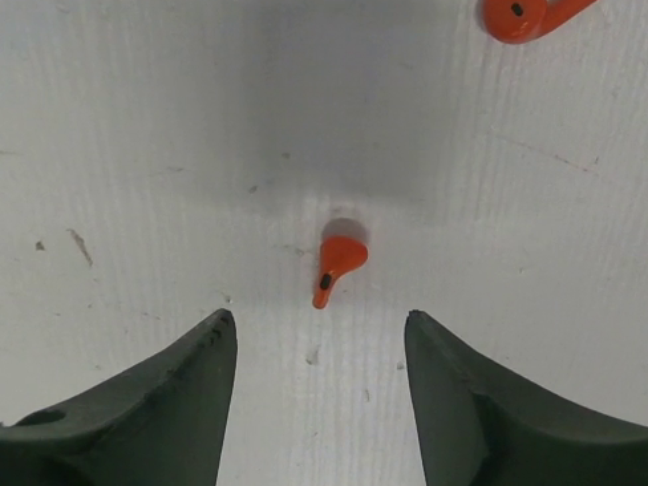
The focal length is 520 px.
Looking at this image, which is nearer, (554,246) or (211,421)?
(211,421)

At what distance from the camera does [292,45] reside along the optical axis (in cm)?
15.2

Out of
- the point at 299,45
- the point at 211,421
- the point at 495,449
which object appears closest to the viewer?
the point at 495,449

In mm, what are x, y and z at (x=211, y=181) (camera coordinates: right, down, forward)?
(-38, -21, 174)

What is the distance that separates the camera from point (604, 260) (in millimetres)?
179

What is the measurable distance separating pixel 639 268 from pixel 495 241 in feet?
0.17

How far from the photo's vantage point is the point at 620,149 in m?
0.16

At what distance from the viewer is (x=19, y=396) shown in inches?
9.19

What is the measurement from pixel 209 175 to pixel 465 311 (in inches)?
4.14

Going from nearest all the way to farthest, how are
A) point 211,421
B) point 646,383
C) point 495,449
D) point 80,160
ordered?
point 495,449 → point 211,421 → point 80,160 → point 646,383

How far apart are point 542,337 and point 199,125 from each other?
147 mm

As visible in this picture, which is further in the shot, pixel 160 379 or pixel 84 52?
pixel 84 52

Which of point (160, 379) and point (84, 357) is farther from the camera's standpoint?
point (84, 357)

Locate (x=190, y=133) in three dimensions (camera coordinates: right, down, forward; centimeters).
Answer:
(-4.3, -3.5, 16.7)

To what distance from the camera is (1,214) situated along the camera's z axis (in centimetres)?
18.6

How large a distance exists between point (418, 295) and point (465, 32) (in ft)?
0.30

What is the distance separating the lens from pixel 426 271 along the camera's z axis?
0.19m

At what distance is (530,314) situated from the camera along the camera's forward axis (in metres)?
0.19

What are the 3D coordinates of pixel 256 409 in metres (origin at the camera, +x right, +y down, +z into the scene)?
(-0.030, 0.074, 0.227)

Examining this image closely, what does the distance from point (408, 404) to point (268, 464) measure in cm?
7.7

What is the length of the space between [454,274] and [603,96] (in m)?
0.07

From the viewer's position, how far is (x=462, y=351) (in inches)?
4.29

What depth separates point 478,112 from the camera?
157mm
